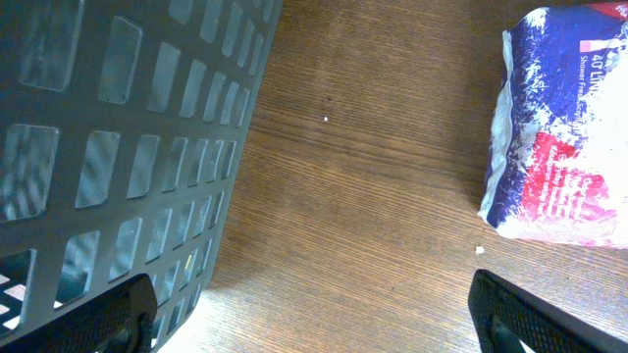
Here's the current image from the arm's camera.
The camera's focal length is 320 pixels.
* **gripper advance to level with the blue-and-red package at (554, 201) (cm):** 7.9
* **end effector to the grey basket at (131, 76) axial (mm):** 45
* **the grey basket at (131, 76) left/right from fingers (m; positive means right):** -0.064
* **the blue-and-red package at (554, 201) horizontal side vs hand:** right
